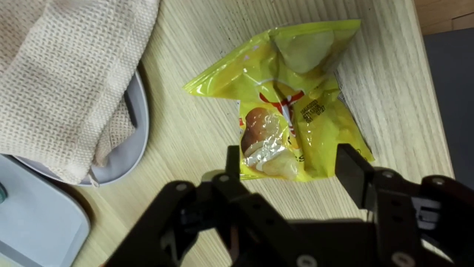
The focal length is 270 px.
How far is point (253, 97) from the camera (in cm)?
19.6
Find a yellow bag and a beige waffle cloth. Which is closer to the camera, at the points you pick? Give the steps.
Yellow bag: pixel (274, 74), depth ≈ 18.6 cm
Beige waffle cloth: pixel (73, 41), depth ≈ 23.0 cm
Depths: 18.6 < 23.0
Closer: yellow bag
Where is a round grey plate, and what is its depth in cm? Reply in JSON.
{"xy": [126, 155], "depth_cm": 32.4}
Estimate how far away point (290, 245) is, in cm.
7.6
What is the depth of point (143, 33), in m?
0.24
